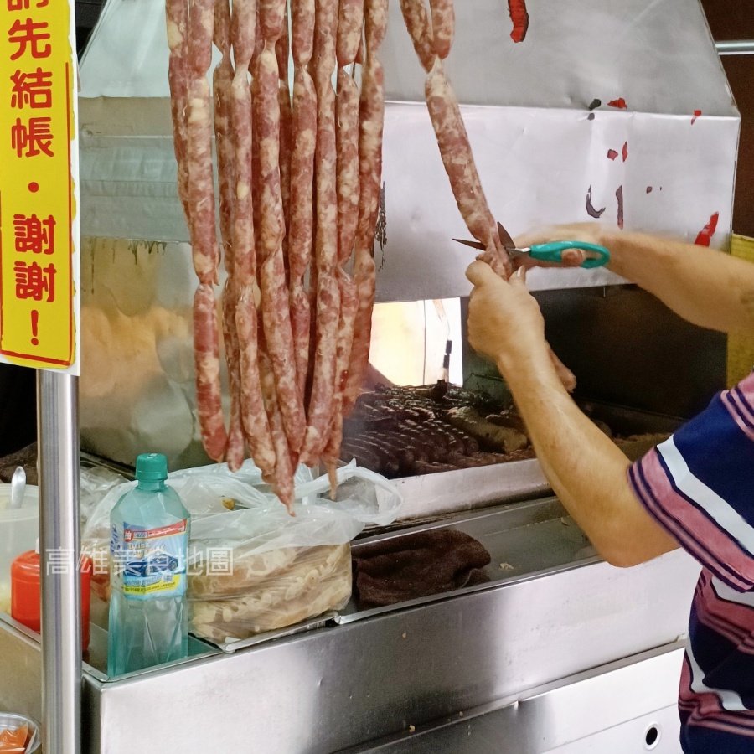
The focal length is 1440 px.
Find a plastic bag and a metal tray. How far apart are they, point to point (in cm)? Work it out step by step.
Plastic bag: pixel (260, 544), depth ≈ 154.7 cm
Metal tray: pixel (505, 543), depth ≈ 187.6 cm
Gap in the image plane ≈ 29.5 cm
Depth gap = 187.6 − 154.7 = 32.9 cm
Distance = √(gap in the image plane² + depth gap²) = √(29.5² + 32.9²) = 44.2 cm
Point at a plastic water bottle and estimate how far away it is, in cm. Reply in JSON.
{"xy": [147, 572], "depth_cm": 142.5}
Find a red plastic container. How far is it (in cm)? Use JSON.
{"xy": [33, 592], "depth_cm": 152.5}
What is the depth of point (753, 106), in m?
2.462
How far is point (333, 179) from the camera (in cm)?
151.3
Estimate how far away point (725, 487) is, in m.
1.255
